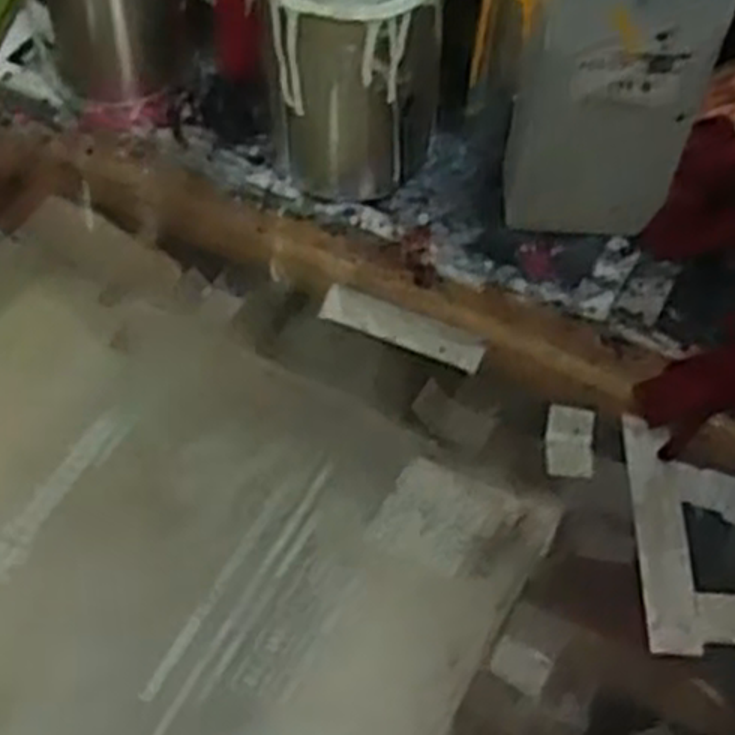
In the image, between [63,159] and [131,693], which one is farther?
[63,159]

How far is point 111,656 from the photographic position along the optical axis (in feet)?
1.902

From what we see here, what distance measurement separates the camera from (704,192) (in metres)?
0.729

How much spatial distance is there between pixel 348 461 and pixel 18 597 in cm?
18.6

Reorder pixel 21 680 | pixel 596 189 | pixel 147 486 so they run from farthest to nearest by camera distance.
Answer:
pixel 596 189 > pixel 147 486 > pixel 21 680

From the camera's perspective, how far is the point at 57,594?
1.935 ft

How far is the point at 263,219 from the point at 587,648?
329 mm

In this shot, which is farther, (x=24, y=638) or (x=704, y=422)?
(x=704, y=422)

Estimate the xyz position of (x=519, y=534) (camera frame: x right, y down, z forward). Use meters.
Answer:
(0.079, 0.088, 0.621)

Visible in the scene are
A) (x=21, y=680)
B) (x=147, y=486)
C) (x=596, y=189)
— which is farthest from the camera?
(x=596, y=189)

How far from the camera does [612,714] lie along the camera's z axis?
22.86 inches

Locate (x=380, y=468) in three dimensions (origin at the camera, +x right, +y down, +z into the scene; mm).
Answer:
(7, 55, 639)

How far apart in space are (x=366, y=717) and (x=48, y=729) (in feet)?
0.504

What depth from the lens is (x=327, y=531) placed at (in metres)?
0.620

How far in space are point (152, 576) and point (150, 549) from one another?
0.015 metres

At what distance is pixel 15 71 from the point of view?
79.7 centimetres

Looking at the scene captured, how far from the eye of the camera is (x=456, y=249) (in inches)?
28.67

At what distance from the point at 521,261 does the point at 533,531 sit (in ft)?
0.599

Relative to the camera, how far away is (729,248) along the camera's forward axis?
2.362ft

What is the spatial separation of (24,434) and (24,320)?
0.237ft

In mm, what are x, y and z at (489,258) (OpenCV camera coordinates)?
(74, -66, 724)

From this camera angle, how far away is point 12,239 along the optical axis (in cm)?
73.4

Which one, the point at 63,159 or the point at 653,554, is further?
the point at 63,159
